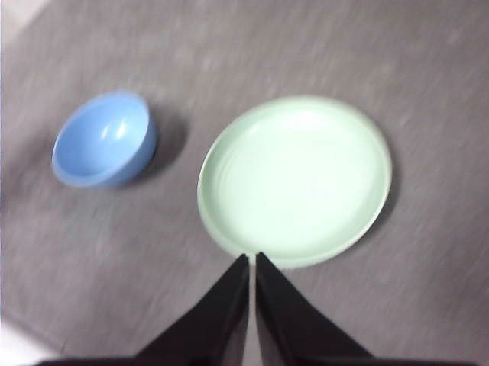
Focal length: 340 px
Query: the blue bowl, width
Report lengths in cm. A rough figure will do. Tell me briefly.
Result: The blue bowl is approximately 13 cm in width.
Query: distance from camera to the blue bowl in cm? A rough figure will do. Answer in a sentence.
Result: The image puts the blue bowl at a depth of 49 cm.
